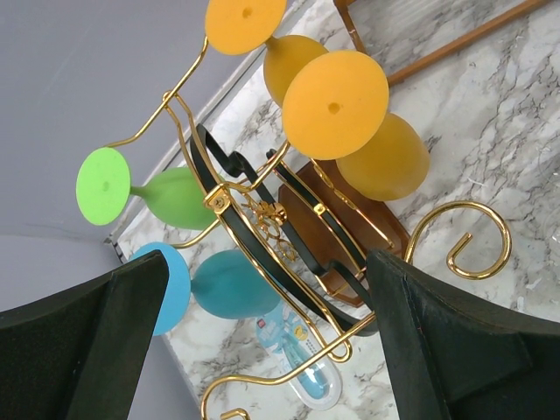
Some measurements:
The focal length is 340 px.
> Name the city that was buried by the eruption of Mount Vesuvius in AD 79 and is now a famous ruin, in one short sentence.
The city was Pompeii.
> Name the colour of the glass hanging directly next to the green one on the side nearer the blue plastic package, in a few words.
The blue glass
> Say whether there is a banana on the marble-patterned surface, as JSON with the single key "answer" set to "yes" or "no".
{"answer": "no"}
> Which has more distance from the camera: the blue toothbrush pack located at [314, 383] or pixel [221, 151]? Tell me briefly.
That would be the blue toothbrush pack located at [314, 383].
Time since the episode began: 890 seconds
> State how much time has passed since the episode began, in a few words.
890 seconds
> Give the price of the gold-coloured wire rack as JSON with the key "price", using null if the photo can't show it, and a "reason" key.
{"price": null, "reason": "The photo can't show what the rack cost."}
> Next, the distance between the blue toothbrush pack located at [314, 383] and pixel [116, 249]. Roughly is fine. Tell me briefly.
Approximately 0.50 m.
